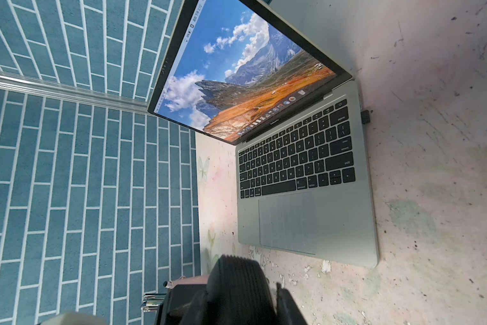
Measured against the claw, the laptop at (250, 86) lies right.
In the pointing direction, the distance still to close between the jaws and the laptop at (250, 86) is 268mm.
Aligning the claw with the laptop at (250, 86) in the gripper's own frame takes 16mm to the right and 56mm up.
